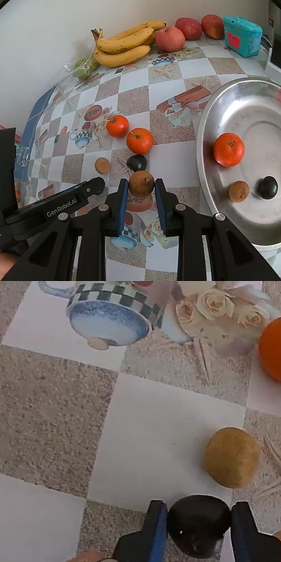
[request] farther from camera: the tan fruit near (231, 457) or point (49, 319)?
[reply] point (49, 319)
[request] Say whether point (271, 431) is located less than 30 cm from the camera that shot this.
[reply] yes
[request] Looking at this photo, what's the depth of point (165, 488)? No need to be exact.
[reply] 13 cm
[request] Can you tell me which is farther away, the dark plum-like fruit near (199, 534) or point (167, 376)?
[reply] point (167, 376)
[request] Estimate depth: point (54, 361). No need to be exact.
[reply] 14 cm
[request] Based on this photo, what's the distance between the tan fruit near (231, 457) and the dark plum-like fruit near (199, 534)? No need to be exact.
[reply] 3 cm
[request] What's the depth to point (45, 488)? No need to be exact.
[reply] 13 cm
